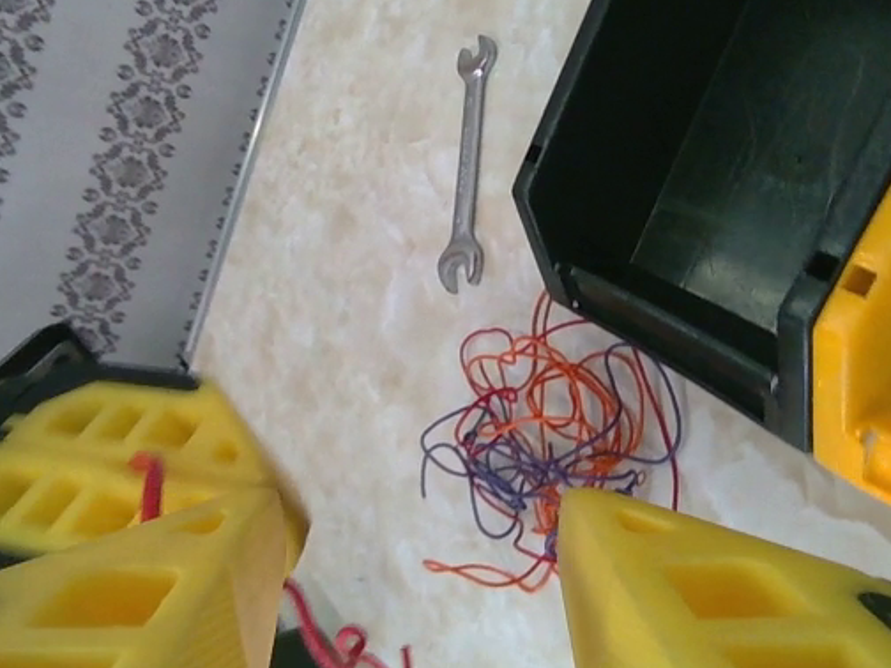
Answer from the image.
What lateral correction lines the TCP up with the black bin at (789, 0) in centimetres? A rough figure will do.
Just about 15 cm right.
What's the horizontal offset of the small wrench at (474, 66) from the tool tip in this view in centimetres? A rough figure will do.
Best guess: 3 cm right.
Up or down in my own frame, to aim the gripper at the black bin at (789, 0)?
Move up.
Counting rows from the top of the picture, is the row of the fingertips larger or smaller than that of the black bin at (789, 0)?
The row number is larger for the fingertips.
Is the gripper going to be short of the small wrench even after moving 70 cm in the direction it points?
No.
